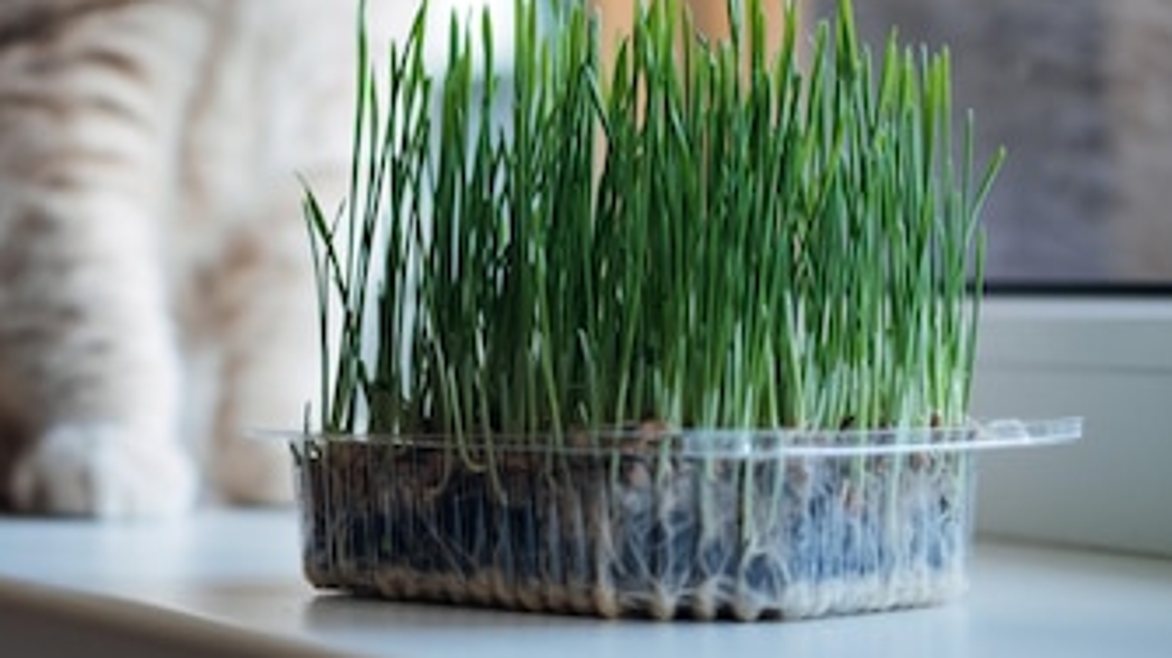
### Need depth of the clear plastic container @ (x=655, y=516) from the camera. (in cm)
63.6 cm

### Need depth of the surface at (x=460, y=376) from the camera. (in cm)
65.2 cm

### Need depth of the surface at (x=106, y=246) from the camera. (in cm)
84.3 cm

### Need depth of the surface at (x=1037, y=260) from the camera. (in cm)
84.6 cm

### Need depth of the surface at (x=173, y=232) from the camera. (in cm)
87.6 cm

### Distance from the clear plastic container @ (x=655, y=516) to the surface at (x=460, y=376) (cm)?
4.1 cm

